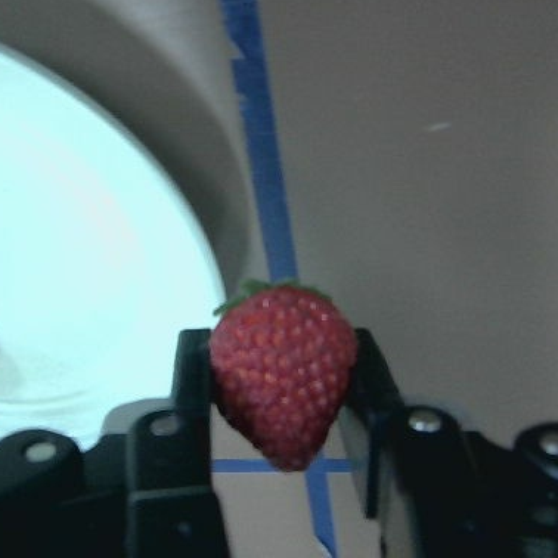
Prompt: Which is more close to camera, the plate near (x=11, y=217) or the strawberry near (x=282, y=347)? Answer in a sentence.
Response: The plate near (x=11, y=217) and the strawberry near (x=282, y=347) differ in depth, and the closer of them is the strawberry.

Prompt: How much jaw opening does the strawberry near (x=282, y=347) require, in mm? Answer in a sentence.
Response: For the strawberry near (x=282, y=347), the width is 27 millimeters.

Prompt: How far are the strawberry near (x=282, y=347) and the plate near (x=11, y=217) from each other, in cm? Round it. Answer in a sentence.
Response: The distance separating the strawberry near (x=282, y=347) and the plate near (x=11, y=217) is roughly 12 centimeters.

